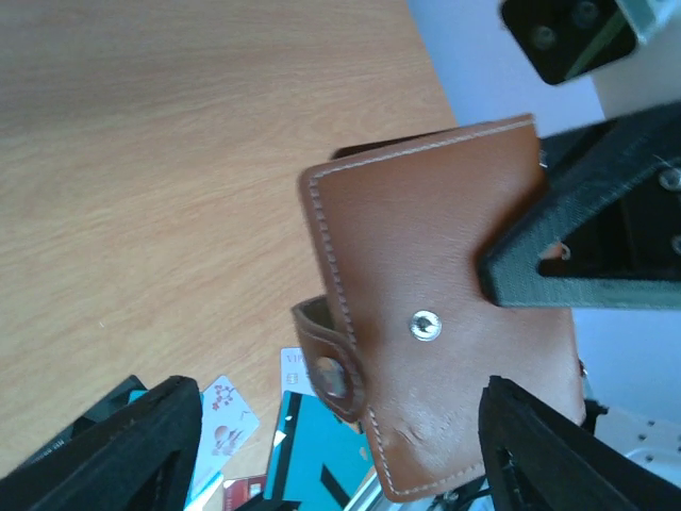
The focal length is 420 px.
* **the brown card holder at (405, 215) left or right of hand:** Right.
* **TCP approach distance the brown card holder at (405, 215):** 4 centimetres.
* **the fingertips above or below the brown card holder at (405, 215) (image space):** Below.
